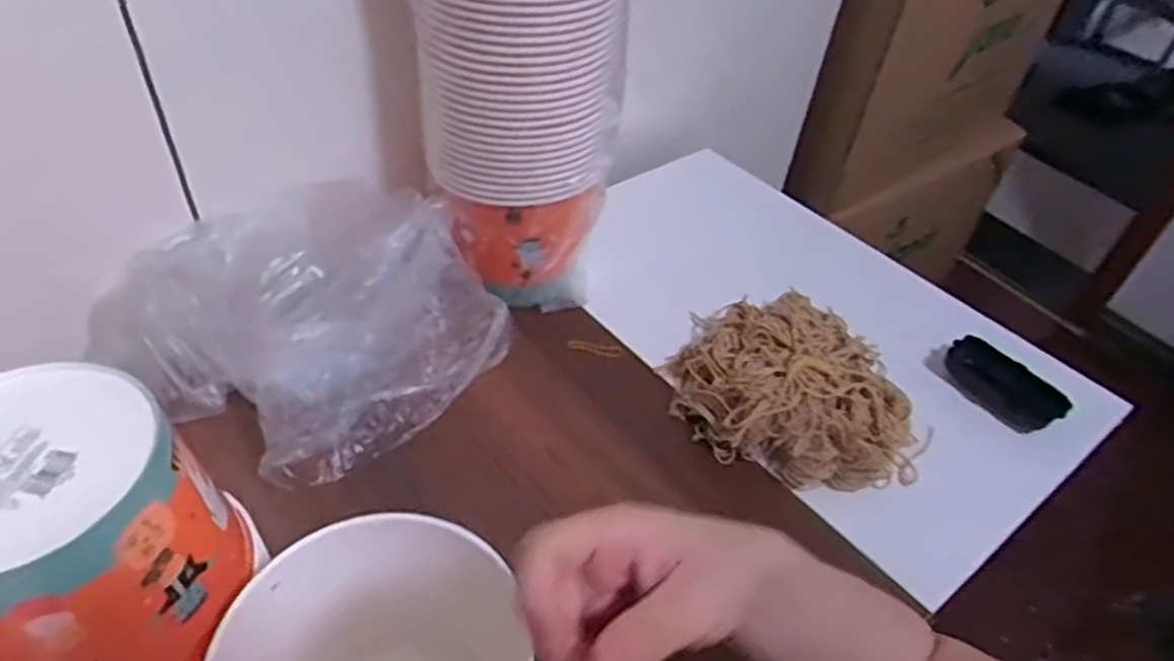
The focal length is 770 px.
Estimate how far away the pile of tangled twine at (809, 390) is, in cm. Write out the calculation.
Opposite edges: (670, 403), (911, 403)
Physical size ≈ 21.6 cm
Size in pixels = 911 - 670 = 241 px
Depth = focal length × physical size / size in pixels = 770 × 21.6 / 241 = 69.0 cm
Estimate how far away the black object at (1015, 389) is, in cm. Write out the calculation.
Opposite edges: (952, 341), (1061, 418)
Physical size ≈ 12.7 cm
Size in pixels = √((1061 - 952)² + (418 - 341)²) = 133 px
Depth = focal length × physical size / size in pixels = 770 × 12.7 / 133 = 73.5 cm
